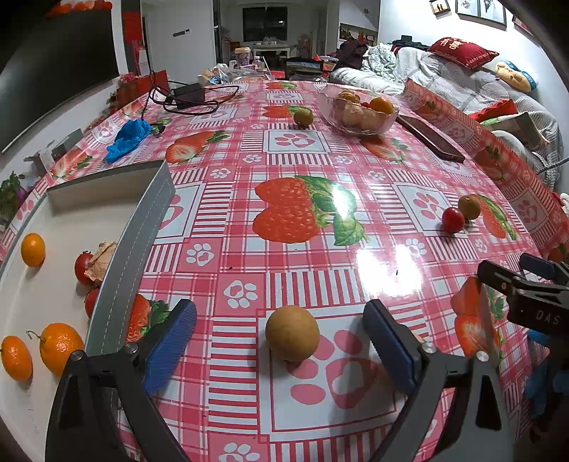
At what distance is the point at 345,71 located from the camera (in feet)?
5.605

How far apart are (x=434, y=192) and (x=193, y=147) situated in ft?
0.945

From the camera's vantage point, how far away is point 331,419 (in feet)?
0.255

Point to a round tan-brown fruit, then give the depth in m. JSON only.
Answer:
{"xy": [292, 332], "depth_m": 0.085}

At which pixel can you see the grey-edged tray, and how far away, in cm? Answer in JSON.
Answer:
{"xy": [117, 256], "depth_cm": 9.7}

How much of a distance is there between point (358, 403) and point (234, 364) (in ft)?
0.217

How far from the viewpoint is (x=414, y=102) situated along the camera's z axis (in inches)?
17.28

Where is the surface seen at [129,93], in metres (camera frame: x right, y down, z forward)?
(-1.519, -1.519, 1.436)

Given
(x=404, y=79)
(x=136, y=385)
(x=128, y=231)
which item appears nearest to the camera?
(x=136, y=385)

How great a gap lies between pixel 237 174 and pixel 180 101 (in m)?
0.321

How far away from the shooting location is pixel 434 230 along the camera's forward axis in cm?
15.4

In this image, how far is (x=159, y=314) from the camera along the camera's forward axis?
0.111 meters

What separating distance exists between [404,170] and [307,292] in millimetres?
192

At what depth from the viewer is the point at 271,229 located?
0.501ft

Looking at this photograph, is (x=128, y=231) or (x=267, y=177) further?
(x=267, y=177)

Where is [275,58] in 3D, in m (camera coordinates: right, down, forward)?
(-0.082, -4.337, 3.799)

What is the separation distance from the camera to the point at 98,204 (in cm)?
17.2

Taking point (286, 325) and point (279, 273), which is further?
point (279, 273)

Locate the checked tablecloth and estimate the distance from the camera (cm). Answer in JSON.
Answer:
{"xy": [302, 249], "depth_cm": 14.2}

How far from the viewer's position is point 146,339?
0.071 metres
